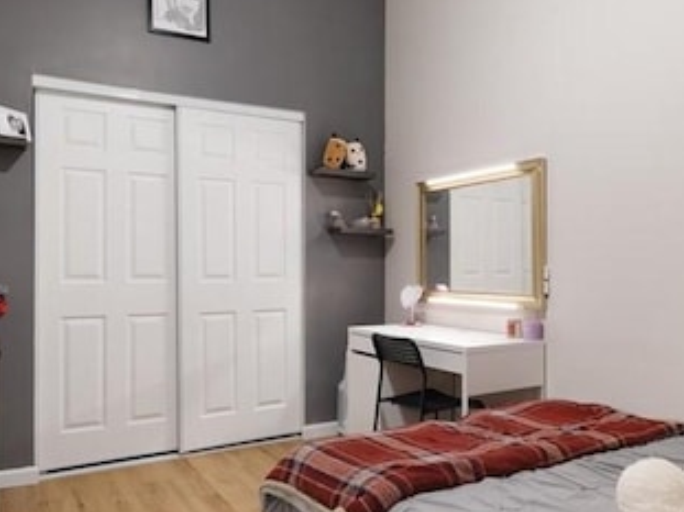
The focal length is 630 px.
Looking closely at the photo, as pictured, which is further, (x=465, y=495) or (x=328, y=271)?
(x=328, y=271)

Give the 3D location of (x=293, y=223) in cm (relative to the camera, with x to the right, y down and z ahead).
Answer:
(-29, -20, 397)

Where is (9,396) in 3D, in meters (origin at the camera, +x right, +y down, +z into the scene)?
(-1.64, 0.71, 3.23)

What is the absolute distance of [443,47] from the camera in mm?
3771

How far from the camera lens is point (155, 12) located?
11.8 feet

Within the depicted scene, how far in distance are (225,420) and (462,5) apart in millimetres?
2756

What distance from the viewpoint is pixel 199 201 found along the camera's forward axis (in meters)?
3.68

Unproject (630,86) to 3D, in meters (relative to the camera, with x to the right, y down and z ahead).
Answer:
(1.20, -0.70, 2.59)

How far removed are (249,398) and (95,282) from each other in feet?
3.62

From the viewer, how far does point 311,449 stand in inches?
80.4

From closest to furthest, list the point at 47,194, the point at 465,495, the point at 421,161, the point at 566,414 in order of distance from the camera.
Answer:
the point at 465,495 → the point at 566,414 → the point at 47,194 → the point at 421,161

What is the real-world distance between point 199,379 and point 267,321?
20.5 inches

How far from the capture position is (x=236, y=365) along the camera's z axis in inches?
149

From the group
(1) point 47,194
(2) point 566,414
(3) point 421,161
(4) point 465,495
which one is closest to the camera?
(4) point 465,495

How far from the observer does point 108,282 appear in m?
3.46

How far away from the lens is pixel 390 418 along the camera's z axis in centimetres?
342

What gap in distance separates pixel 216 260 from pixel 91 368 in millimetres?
882

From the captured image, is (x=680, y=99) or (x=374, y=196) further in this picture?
(x=374, y=196)

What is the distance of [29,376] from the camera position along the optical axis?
327 centimetres

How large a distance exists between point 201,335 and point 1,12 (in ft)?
6.22

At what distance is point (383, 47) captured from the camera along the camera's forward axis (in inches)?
171

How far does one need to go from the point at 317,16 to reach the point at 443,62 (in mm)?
889

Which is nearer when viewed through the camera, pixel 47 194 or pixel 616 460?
pixel 616 460
